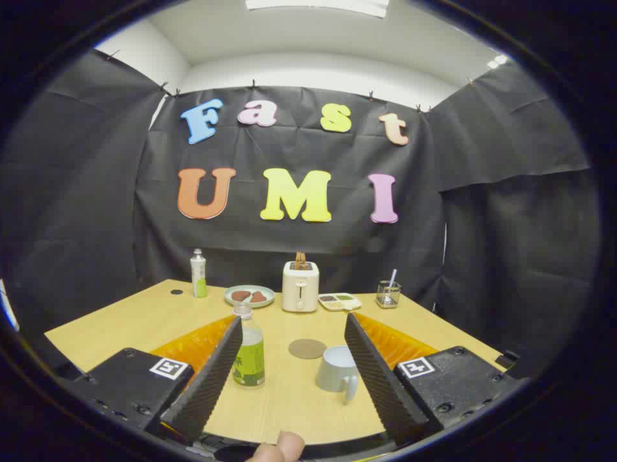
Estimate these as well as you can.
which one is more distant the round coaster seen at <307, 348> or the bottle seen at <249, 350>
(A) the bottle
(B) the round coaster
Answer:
(B) the round coaster
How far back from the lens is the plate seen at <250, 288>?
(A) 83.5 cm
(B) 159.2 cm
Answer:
(A) 83.5 cm
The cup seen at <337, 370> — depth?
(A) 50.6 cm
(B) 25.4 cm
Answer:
(B) 25.4 cm
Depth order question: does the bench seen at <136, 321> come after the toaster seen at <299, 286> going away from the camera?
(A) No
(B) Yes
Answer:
(A) No
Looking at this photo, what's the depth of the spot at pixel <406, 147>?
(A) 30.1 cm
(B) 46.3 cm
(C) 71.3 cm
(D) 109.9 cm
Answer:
(D) 109.9 cm
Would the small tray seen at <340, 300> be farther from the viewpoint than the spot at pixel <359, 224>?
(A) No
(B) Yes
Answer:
(A) No
